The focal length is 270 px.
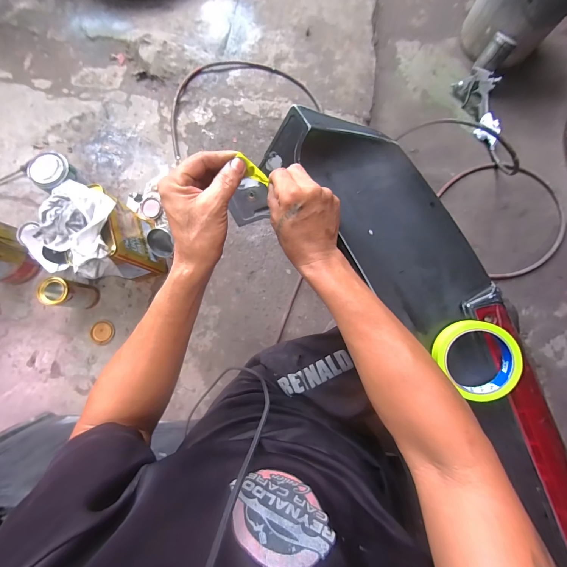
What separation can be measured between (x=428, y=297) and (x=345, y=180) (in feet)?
0.64

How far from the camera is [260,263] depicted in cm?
81.7

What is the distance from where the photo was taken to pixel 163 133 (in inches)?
34.03

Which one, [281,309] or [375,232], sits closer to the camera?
[375,232]

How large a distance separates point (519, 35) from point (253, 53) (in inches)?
33.63

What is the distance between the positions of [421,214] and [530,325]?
80.1 centimetres

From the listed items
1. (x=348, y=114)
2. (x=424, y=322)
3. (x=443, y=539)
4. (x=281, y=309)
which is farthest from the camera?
(x=348, y=114)

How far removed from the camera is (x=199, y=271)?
0.29 metres

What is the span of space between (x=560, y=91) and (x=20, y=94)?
183.0cm

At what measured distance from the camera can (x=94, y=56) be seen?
3.006 ft

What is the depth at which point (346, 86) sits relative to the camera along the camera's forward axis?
910 millimetres

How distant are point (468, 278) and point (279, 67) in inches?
37.60

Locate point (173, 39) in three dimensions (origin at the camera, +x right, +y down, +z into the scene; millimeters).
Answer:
(-372, -824, 909)

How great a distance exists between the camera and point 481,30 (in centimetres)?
91.1

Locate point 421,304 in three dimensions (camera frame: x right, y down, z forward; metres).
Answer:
(0.187, 0.028, 0.362)

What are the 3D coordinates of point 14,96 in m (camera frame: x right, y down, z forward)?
(-0.871, -0.606, 0.871)

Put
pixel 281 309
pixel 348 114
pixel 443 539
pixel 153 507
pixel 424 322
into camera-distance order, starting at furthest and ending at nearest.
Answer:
1. pixel 348 114
2. pixel 281 309
3. pixel 424 322
4. pixel 443 539
5. pixel 153 507

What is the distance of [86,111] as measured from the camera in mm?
872

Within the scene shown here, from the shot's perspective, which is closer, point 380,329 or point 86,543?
point 86,543

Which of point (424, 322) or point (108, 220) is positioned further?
point (108, 220)

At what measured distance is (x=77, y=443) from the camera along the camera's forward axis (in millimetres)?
265

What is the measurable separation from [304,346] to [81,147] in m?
0.96

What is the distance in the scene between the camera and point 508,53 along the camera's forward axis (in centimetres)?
87.3
